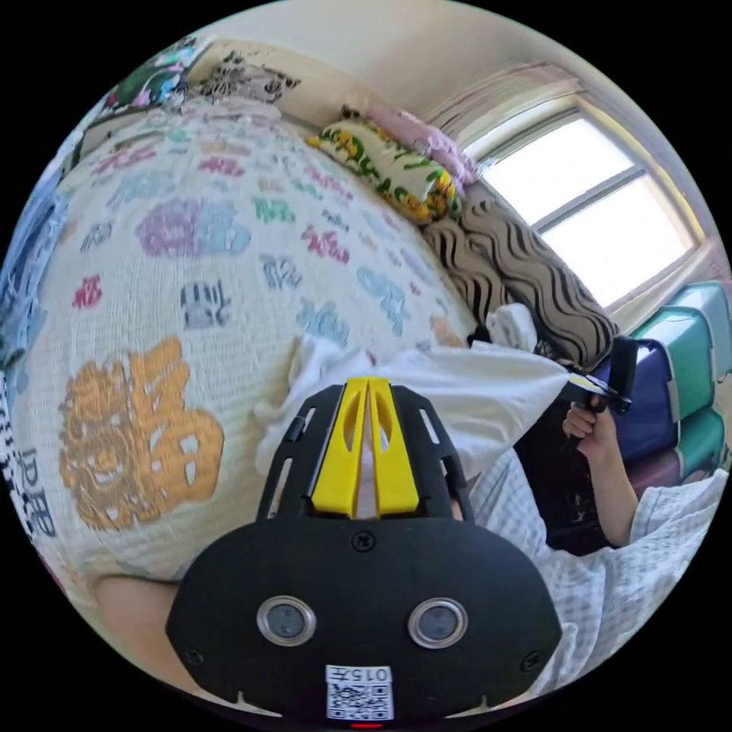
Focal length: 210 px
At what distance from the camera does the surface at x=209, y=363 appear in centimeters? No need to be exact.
16 cm.
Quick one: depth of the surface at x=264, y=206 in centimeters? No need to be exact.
27 cm.
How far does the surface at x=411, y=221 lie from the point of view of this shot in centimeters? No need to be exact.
90 cm.
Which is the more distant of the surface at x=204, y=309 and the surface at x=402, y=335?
The surface at x=402, y=335.
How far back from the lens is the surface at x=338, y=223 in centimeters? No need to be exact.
40 cm.
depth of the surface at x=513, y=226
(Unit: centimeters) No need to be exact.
69 cm.
